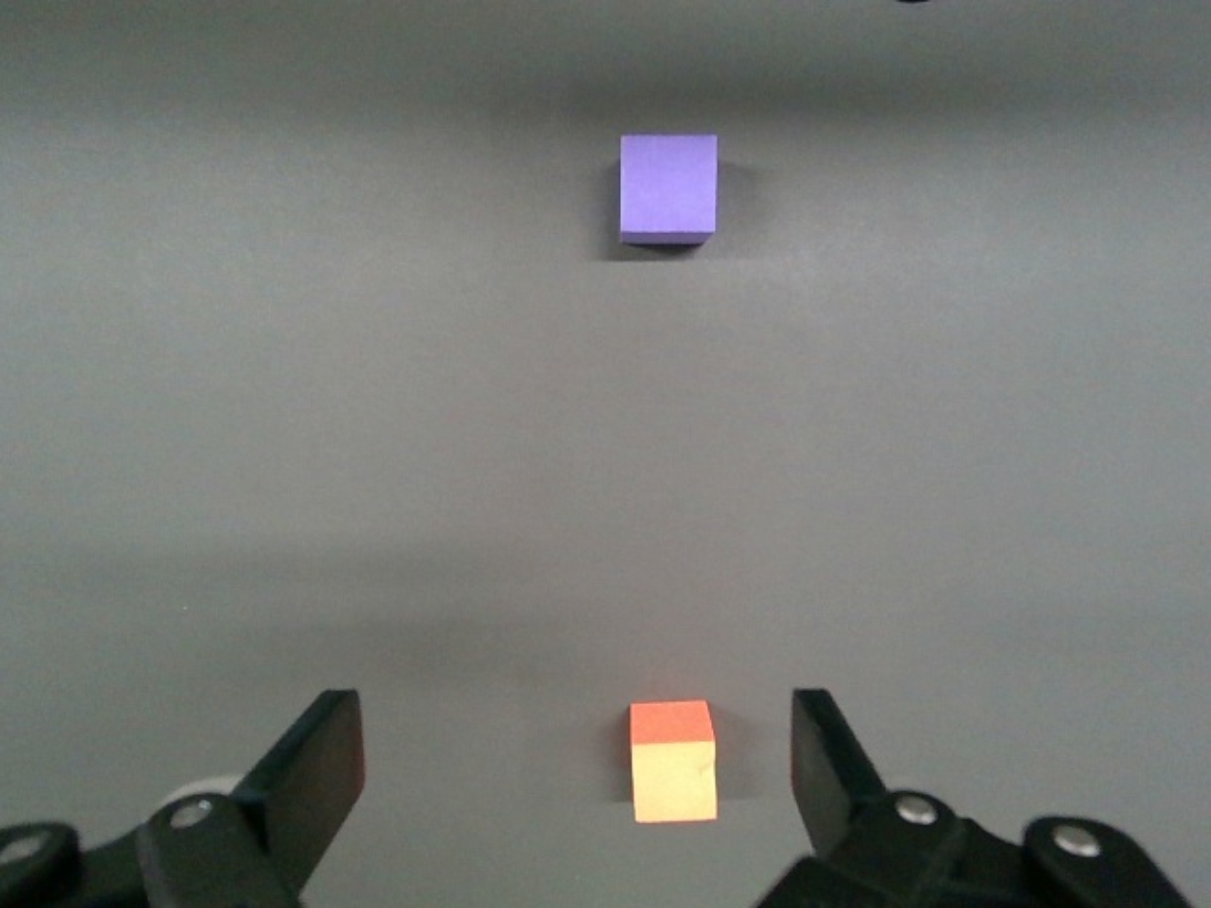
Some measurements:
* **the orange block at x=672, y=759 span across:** 6cm
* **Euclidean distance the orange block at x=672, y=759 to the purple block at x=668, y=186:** 40cm
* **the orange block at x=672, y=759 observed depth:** 53cm
